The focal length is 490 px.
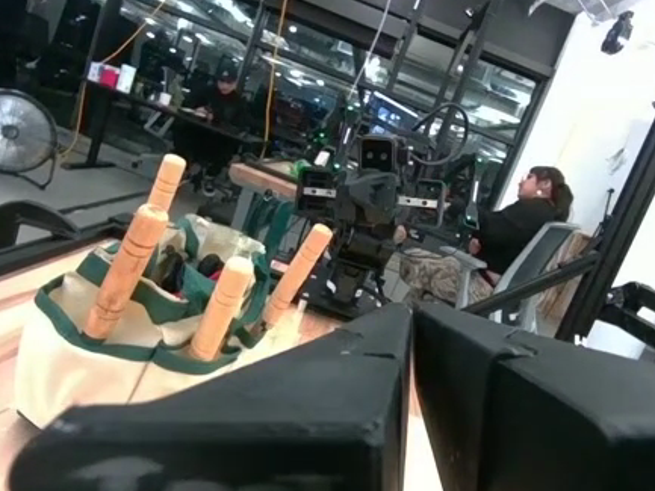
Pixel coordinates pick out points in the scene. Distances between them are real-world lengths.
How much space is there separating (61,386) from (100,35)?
4.96m

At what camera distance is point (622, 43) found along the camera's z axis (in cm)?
419.0

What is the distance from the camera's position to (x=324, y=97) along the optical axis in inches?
181.91

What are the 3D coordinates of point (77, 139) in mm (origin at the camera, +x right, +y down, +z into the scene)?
(-2168, -925, 4433)

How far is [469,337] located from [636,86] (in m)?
5.17

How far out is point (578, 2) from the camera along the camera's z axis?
4252 millimetres

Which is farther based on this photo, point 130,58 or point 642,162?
point 130,58

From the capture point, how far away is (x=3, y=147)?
3391 mm

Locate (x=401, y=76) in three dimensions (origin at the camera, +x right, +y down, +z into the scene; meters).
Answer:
(0.715, -1.620, 4.632)

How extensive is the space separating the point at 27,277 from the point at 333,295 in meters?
0.40

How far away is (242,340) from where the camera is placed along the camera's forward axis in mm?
367

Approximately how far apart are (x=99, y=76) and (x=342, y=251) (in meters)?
4.09

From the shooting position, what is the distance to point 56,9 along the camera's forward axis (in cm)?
441.3

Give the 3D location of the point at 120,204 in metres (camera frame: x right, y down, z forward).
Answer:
(-1.547, -0.307, 3.801)

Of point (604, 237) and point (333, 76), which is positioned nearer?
point (604, 237)

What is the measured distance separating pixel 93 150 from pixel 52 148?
0.95 meters

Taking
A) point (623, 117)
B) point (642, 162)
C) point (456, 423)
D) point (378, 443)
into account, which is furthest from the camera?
point (623, 117)

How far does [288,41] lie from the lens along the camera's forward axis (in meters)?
4.55

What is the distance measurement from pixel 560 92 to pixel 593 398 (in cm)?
505.6

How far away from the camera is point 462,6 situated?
455.0 centimetres

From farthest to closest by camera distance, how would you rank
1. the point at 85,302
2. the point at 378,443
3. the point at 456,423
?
the point at 85,302
the point at 456,423
the point at 378,443

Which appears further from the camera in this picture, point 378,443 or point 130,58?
point 130,58

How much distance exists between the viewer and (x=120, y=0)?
4461mm
